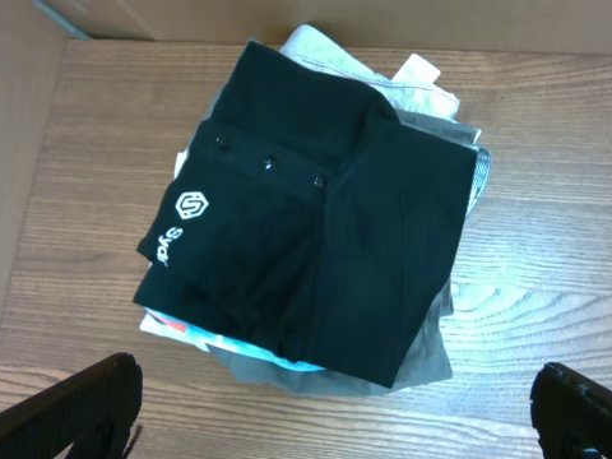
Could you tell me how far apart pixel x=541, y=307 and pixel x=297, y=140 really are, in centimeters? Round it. Close to 28 centimeters.
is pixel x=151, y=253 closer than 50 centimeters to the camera yep
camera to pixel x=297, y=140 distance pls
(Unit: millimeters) It's roughly 311 millimeters from the lens.
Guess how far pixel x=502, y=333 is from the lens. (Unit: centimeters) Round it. About 38 centimeters from the camera.
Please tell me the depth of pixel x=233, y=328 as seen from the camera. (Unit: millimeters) Roughly 303 millimeters from the viewpoint.
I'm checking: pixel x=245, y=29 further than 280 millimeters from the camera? yep
